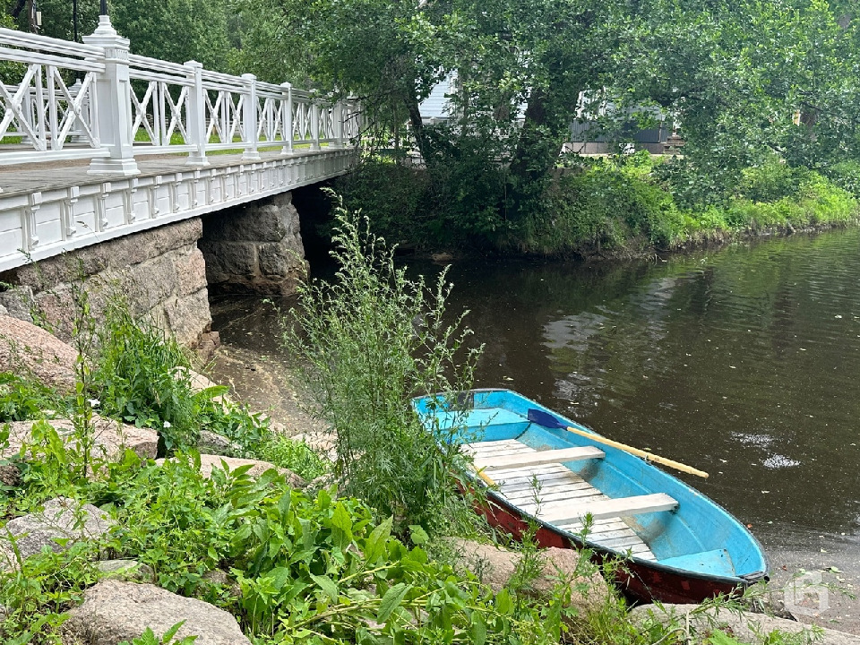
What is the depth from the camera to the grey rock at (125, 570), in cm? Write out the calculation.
Edge pixels: (96, 566), (154, 573)
Actual size across the line of sight ≈ 21.9 cm
Apparent size = √((154 - 96)² + (573 - 566)²) = 58 px
Focal length ≈ 870 px
Depth = focal length · actual size / apparent size = 870 · 21.9 / 58 = 328.5 cm
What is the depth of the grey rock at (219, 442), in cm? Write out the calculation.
Edge pixels: (197, 442), (240, 448)
Actual size across the line of sight ≈ 29.4 cm
Apparent size = √((240 - 197)² + (448 - 442)²) = 43 px
Depth = focal length · actual size / apparent size = 870 · 29.4 / 43 = 594.8 cm
